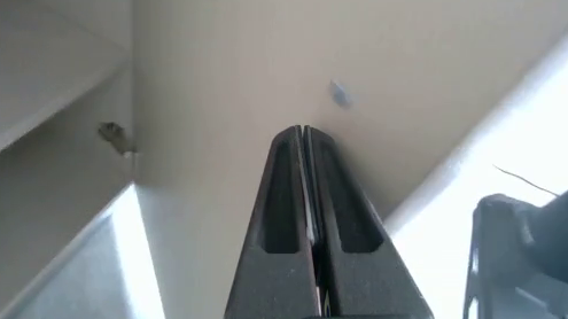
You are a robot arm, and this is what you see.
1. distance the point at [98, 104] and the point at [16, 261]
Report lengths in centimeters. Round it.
about 25 cm
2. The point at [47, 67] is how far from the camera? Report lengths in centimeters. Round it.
about 41 cm
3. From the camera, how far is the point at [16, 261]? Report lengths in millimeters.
about 522 mm
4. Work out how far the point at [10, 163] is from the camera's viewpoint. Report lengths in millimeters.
about 591 mm
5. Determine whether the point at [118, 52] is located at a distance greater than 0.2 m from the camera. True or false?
true
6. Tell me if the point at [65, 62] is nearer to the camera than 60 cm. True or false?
true
